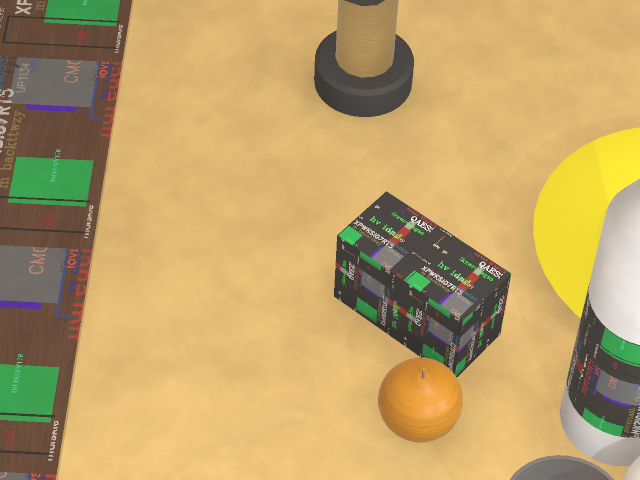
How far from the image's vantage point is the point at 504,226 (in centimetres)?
151.2

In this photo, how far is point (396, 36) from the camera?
1.600 meters

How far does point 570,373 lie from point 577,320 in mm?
113

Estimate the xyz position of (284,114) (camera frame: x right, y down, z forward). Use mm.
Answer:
(-31, -110, 1585)

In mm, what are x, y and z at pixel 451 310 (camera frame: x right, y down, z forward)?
(99, 53, 1354)

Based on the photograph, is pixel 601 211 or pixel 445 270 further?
pixel 601 211

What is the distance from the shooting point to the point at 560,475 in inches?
50.33

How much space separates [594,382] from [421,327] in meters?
0.154

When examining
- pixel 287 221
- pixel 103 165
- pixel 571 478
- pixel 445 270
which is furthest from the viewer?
pixel 103 165

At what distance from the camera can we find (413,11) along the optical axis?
1671 mm

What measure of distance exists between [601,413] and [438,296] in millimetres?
150

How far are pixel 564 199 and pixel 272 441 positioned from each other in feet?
1.111

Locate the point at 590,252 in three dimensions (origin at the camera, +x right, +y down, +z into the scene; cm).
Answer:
(22.4, 1.0, 148.9)

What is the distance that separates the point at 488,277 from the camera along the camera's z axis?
4.510ft

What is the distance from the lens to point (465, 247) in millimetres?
1393

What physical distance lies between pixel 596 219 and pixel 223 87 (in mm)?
352

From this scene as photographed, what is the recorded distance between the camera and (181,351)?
1.422m

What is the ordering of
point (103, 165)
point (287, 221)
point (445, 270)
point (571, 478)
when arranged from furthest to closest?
point (103, 165), point (287, 221), point (445, 270), point (571, 478)

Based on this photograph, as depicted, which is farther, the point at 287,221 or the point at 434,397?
the point at 287,221

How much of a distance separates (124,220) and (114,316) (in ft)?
0.327

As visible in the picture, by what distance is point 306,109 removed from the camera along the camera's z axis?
5.216ft

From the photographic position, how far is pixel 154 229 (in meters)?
1.499

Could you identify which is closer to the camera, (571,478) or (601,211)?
(571,478)
